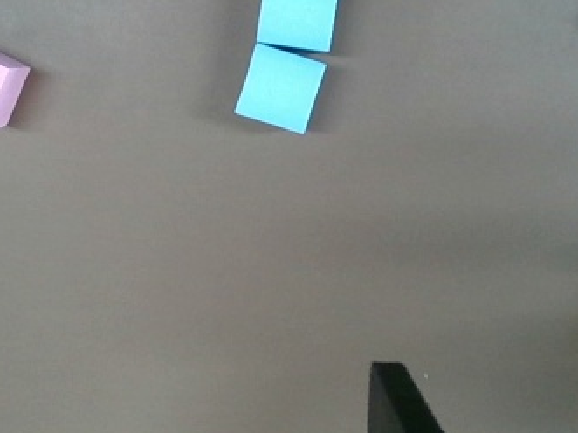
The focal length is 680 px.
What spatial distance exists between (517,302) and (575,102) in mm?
191

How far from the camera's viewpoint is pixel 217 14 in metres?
0.59

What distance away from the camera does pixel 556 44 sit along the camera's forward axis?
0.61m

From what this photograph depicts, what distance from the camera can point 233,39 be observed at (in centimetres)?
59.5

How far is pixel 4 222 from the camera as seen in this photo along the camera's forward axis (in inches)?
24.48

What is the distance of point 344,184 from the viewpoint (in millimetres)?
631

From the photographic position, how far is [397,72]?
0.61 meters

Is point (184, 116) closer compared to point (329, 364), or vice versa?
point (184, 116)

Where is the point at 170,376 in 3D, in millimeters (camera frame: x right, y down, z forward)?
(-116, 154, 666)

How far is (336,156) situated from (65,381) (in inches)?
13.46

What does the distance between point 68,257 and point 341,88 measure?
0.30m

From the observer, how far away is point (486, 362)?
2.229 ft

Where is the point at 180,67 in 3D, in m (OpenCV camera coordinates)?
(-0.098, -0.135, 0.598)

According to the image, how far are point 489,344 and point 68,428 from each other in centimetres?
41.5

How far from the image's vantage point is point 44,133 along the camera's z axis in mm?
604

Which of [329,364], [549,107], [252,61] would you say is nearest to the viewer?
[252,61]

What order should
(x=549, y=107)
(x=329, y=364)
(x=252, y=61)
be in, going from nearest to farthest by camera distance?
(x=252, y=61) → (x=549, y=107) → (x=329, y=364)

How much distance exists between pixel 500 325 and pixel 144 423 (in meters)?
0.35

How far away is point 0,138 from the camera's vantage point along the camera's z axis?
0.60m

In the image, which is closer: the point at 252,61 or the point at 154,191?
the point at 252,61

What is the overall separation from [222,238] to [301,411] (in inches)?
7.37

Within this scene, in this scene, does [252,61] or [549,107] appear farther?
[549,107]

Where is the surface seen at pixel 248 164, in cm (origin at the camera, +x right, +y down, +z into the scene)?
(-3.8, -4.8, 62.2)
